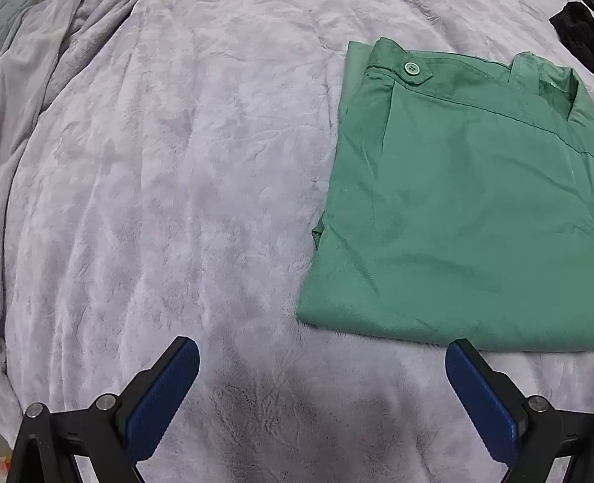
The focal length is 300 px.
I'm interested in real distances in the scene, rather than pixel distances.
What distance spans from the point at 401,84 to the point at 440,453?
1.020 ft

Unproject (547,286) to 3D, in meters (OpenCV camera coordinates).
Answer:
(0.214, 0.037, 0.183)

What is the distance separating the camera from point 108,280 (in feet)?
0.700

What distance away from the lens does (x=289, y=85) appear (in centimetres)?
27.3

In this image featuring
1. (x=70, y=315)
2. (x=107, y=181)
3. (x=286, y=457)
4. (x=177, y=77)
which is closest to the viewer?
(x=286, y=457)

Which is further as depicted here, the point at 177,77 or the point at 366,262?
the point at 177,77

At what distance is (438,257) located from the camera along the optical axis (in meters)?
0.199

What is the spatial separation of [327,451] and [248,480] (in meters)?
0.063

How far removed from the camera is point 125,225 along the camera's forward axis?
0.750ft

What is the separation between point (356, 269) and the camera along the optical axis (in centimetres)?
19.4

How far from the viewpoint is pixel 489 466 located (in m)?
0.147

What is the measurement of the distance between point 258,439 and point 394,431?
0.094 m

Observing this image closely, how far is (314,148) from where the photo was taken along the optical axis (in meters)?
0.246

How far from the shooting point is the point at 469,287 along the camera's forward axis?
19.1 cm

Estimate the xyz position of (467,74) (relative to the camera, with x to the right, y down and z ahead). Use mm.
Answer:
(161, -165, 217)

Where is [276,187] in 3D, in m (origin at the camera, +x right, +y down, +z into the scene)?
(-0.017, -0.044, 0.236)

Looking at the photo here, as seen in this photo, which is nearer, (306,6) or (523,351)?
(523,351)

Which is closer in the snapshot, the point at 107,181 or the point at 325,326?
the point at 325,326

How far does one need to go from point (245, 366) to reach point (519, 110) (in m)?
0.350

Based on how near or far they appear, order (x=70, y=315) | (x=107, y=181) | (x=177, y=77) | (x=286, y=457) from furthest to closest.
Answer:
(x=177, y=77) → (x=107, y=181) → (x=70, y=315) → (x=286, y=457)

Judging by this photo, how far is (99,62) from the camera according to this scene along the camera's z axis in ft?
1.103

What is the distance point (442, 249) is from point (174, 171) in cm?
23.3

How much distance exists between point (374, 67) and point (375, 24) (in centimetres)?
12.4
